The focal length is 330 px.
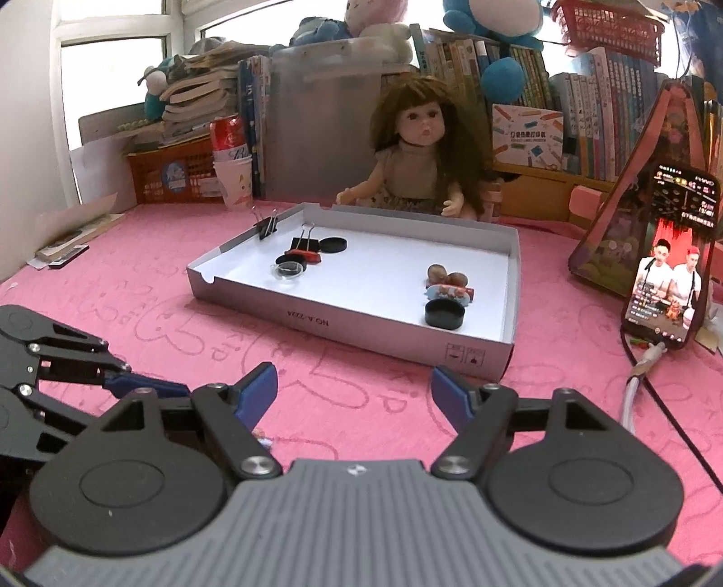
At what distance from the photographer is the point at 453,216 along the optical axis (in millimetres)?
404

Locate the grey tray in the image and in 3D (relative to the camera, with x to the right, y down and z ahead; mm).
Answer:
[316,318], at (-31, 23, 253)

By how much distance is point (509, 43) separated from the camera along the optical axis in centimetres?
41.4

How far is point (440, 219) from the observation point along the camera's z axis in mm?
403

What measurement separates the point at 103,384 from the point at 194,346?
0.104 m

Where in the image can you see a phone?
(667,257)

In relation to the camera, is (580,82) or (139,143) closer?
(580,82)

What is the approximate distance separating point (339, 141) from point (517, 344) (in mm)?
458

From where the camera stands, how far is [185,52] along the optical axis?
0.749 m

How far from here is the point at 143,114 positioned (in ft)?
2.327

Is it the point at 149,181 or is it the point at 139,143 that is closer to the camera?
the point at 139,143

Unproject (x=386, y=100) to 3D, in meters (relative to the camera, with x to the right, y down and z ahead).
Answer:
(0.040, -0.251, 0.403)

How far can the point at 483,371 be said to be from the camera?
21.3 centimetres

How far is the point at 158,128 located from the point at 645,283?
85.7 cm

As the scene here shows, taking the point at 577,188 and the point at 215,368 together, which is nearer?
the point at 215,368

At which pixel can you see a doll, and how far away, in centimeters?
(417, 158), 44.0 centimeters

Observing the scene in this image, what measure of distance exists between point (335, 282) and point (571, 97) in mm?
460

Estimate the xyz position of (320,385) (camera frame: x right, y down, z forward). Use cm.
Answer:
(-2.5, 6.6, 22.1)

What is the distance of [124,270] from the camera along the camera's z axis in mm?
393

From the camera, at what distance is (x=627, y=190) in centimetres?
24.8
